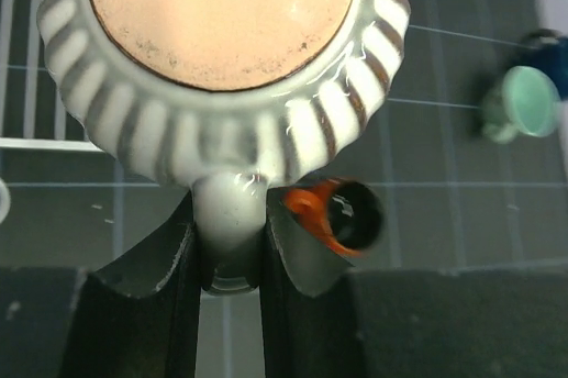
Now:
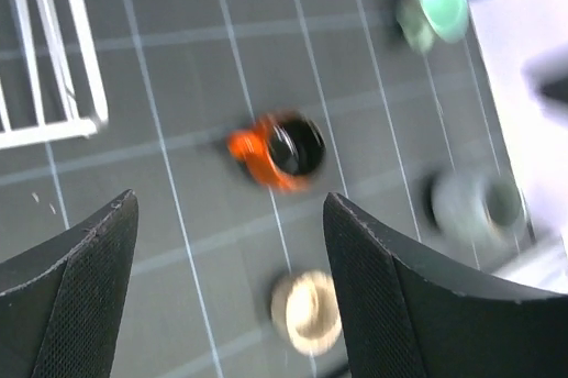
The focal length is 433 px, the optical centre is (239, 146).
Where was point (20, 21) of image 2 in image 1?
hidden
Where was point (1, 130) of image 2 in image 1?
[81, 140]
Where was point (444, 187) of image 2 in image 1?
hidden
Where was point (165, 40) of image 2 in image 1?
hidden
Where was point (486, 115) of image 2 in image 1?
[567, 234]
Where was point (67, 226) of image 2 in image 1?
[118, 241]
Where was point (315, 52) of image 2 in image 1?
[390, 130]
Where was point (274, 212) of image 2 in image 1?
hidden
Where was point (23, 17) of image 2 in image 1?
hidden
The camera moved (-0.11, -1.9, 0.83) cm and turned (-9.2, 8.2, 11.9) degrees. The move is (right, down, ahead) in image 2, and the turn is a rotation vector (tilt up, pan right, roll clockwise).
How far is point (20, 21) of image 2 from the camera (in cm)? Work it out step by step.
In image 1: hidden, so can't triangulate
Estimated depth ≈ 38.5 cm
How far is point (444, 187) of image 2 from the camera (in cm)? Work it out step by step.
In image 1: hidden, so can't triangulate
Estimated depth ≈ 57.0 cm
